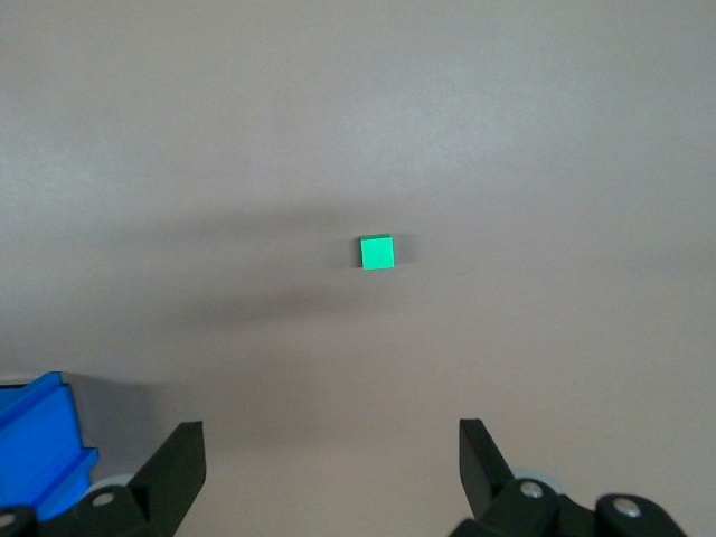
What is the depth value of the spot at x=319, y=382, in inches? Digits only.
22.2
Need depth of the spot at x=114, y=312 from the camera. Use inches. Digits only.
21.5
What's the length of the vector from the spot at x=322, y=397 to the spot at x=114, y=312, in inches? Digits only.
11.3
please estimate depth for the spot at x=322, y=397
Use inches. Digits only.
22.4
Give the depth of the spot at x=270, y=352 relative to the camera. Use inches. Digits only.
21.9
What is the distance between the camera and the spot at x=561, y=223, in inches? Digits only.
20.1
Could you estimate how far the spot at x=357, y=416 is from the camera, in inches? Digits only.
22.6
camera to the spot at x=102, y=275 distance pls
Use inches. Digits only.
21.1
